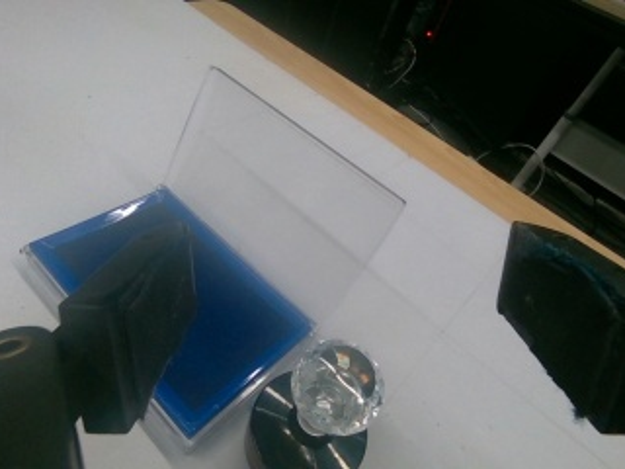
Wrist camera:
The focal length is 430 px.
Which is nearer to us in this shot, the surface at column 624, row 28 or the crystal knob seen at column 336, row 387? the crystal knob seen at column 336, row 387
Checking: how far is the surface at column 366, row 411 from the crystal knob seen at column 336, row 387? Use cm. ~1.4 centimeters
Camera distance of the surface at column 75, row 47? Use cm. ~38.8 centimeters
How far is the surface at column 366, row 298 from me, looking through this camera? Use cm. ~27.2 centimeters
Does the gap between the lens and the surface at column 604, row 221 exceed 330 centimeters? no
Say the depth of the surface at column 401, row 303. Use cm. ~27.5 centimeters
